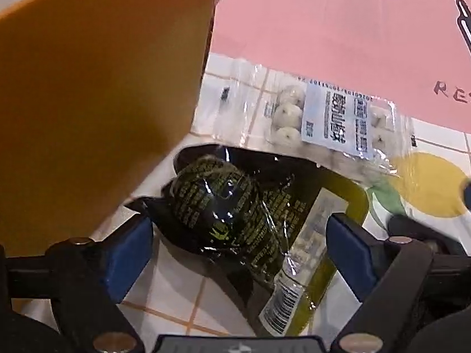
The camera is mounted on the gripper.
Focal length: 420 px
**Question:** If a reach ended at the dark green packet at (254, 212) instead of the label at (335, 115), which way must the arm go to fix it, left or right?
**Answer:** right

**Question:** From the middle of the image, which direction, right or left, should a sideways sweep go so that it reaches the border having never met the orange box at (17, 135)?
**Answer:** right

**Question:** If x were measured leftward from the right edge, which of the orange box at (17, 135) and the image centre would have the higher x, the object or the centre?
**Answer:** the object

**Question:** If the camera pans right, will the label at (335, 115) drift toward the middle of the frame?
**Answer:** yes

